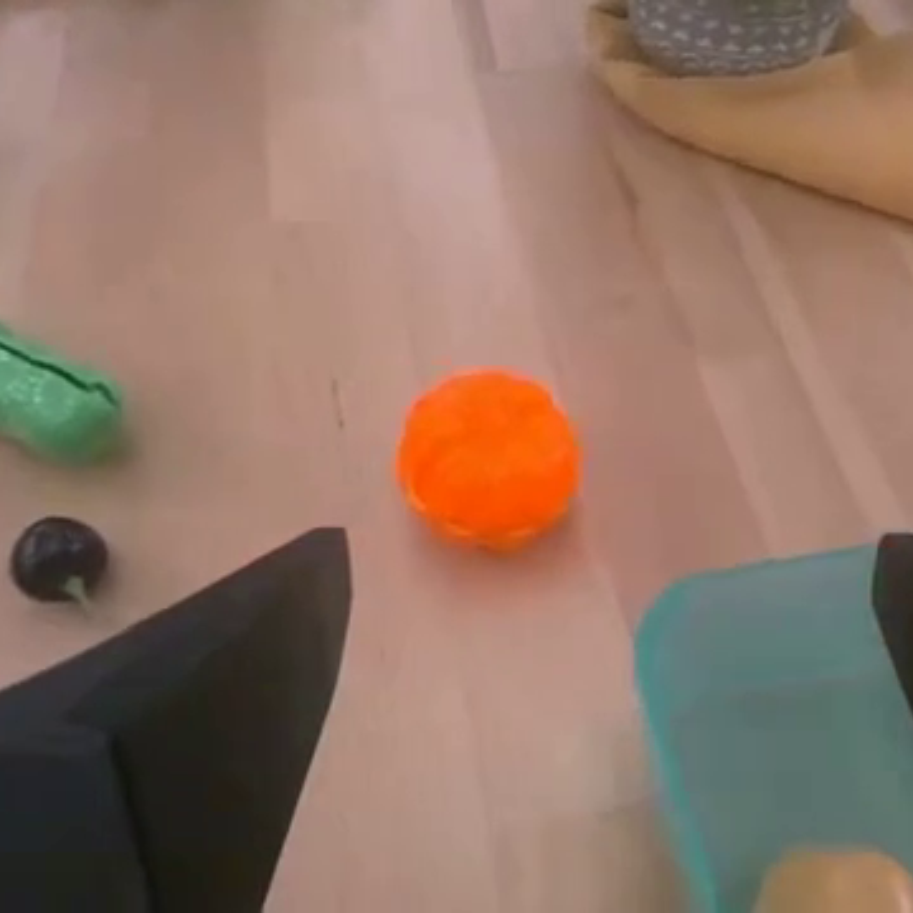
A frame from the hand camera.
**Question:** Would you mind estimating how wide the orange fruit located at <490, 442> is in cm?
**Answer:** 5

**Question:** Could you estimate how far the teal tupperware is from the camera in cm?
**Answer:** 21

